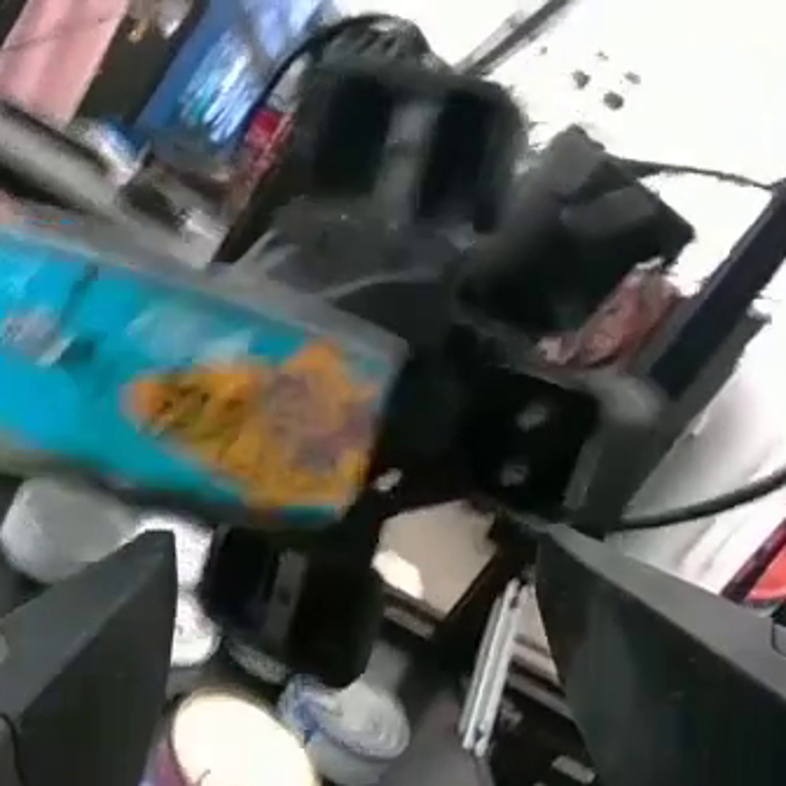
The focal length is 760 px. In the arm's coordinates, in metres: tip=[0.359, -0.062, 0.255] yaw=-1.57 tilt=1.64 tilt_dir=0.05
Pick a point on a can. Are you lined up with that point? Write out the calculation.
Can: at (150, 384)
Where the gripper would land, going straight down: below the picture
Offset right in the picture ≈ -0.039 m
Offset up in the picture ≈ 0.011 m
Picture right, in the arm's axes = (cos(yaw), sin(yaw)) = (cos(-1.57), sin(-1.57)) = (0.001, -1.000)
Picture up, in the arm's axes = (-sin(yaw), cos(yaw)) = (1.000, 0.001)
Move = offset right × picture right + offset up × picture up = -0.039 × (0.001, -1.000) + 0.011 × (1.000, 0.001) = (0.011, 0.039) m
Target = tip + move = (0.359, -0.062) + (0.011, 0.039) = (0.370, -0.023) m
Length of the move = √(0.011² + 0.039²) = 0.041 m
Lined up (within 0.02 m)? 0.041 ≥ 0.02, so no
